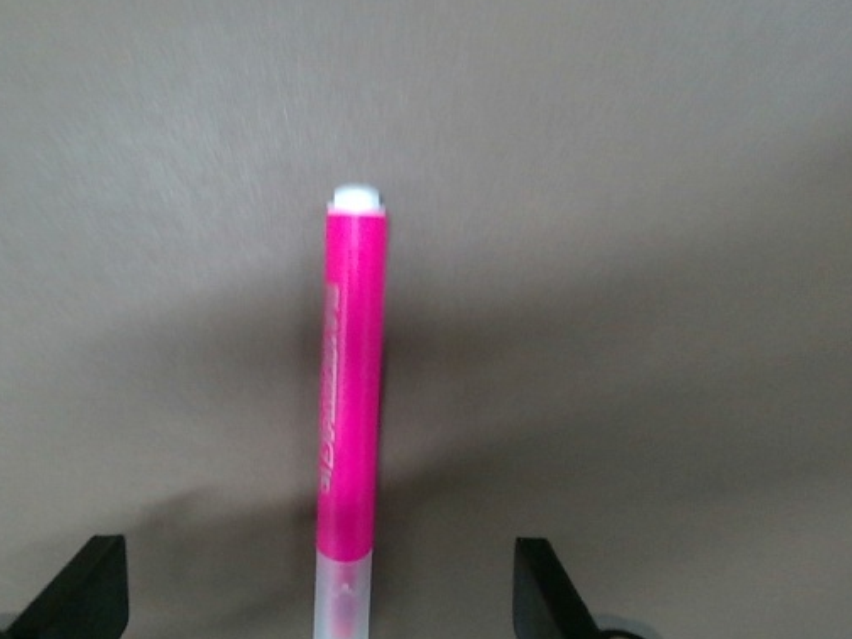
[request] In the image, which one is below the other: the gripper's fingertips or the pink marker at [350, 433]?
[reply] the gripper's fingertips
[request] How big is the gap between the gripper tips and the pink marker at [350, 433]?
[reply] 3.1 cm
